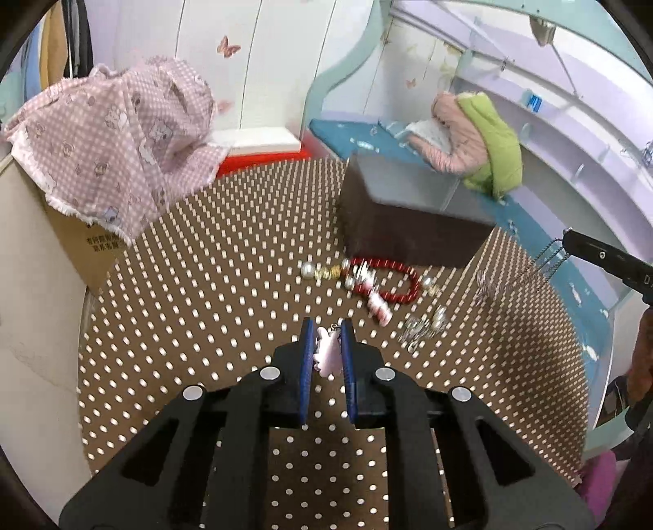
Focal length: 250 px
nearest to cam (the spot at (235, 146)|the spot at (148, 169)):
the spot at (148, 169)
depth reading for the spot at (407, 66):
48.8 inches
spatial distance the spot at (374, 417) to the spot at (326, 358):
2.3 inches
